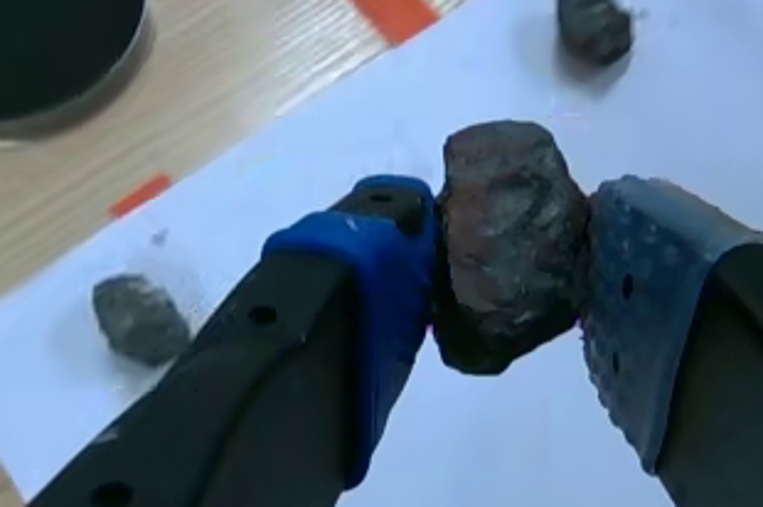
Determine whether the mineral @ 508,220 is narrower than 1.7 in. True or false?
true
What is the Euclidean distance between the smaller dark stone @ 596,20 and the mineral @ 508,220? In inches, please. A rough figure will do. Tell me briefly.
The real-world distance between the smaller dark stone @ 596,20 and the mineral @ 508,220 is approximately 7 in.
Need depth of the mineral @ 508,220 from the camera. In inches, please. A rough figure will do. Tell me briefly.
In camera coordinates, the mineral @ 508,220 has a depth of 6 in.
